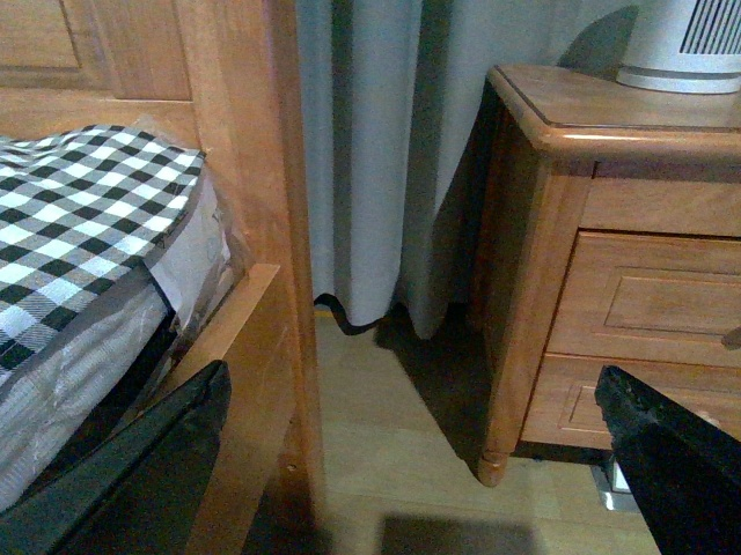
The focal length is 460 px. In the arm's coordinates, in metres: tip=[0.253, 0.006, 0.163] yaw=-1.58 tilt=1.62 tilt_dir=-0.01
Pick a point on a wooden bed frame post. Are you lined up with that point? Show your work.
Wooden bed frame post: at (266, 231)
Spot straight below the gripper: below the image
Gap right in the image ~ -0.086 m
Gap up in the image ~ 0.251 m
Image right, in the arm's axes = (cos(yaw), sin(yaw)) = (cos(-1.58), sin(-1.58)) = (-0.009, -1.000)
Image up, in the arm's axes = (-sin(yaw), cos(yaw)) = (1.000, -0.009)
Move = gap right * image right + gap up * image up = -0.086 * (-0.009, -1.000) + 0.251 * (1.000, -0.009) = (0.252, 0.084) m
Target = tip + move = (0.253, 0.006) + (0.252, 0.084) = (0.505, 0.090) m
Length of the move = sqrt(0.252**2 + 0.084**2) = 0.266 m
Lined up (within 0.02 m)? 0.266 >= 0.02, so no
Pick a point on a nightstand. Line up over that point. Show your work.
Nightstand: at (602, 139)
Spot straight below the gripper: below the image
Gap right in the image ~ 0.174 m
Gap up in the image ~ 0.294 m
Image right, in the arm's axes = (cos(yaw), sin(yaw)) = (cos(-1.58), sin(-1.58)) = (-0.009, -1.000)
Image up, in the arm's axes = (-sin(yaw), cos(yaw)) = (1.000, -0.009)
Move = gap right * image right + gap up * image up = 0.174 * (-0.009, -1.000) + 0.294 * (1.000, -0.009) = (0.292, -0.177) m
Target = tip + move = (0.253, 0.006) + (0.292, -0.177) = (0.545, -0.171) m
Length of the move = sqrt(0.292**2 + (-0.177)**2) = 0.341 m
Already lined up (within 0.02 m)? 0.341 >= 0.02, so no
